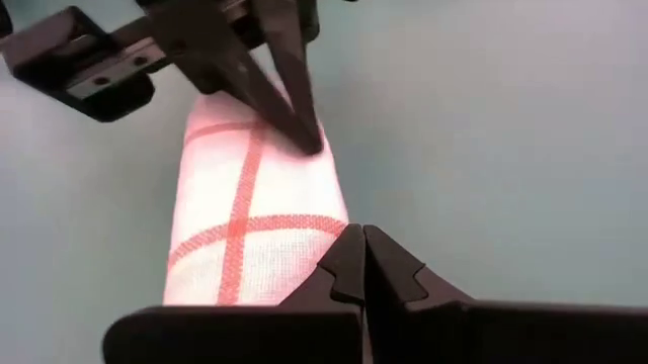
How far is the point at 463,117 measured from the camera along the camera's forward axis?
220mm

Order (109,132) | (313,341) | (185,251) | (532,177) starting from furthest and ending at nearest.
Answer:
(109,132)
(532,177)
(185,251)
(313,341)

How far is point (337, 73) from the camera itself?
28.2 centimetres

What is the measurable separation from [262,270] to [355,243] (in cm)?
3.6

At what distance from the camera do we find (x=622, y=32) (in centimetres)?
27.2

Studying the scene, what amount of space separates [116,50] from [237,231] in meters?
0.100

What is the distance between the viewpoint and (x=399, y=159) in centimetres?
19.9

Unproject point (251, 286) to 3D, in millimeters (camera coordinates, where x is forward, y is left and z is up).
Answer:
(103, 24, -32)

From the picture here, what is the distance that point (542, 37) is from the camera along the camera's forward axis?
0.283 meters

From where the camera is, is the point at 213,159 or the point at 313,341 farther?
the point at 213,159

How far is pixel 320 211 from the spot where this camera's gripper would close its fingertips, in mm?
23

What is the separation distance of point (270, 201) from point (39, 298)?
13.0 cm

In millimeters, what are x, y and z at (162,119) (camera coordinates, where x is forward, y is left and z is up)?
(265, 133, 52)

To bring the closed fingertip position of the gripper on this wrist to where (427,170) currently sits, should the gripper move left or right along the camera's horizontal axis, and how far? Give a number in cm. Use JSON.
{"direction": "right", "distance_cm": 4.8}

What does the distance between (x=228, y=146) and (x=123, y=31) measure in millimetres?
69

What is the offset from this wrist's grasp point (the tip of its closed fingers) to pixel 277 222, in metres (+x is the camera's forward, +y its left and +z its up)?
(0.011, 0.028, 0.004)

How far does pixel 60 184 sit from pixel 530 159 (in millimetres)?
298

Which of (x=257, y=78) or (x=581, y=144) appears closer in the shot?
(x=257, y=78)

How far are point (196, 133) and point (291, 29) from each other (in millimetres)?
65

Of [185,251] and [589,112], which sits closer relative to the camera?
[185,251]

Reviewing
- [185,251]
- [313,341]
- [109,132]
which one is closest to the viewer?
[313,341]

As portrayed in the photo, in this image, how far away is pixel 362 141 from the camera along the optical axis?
21.5 centimetres

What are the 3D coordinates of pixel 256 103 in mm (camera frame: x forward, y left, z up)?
(138, 29, 34)

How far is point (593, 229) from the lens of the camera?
0.151 metres

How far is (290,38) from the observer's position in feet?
0.475

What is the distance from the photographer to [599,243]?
145mm

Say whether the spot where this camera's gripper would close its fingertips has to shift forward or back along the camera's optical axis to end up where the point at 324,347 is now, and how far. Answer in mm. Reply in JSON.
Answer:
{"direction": "back", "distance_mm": 74}
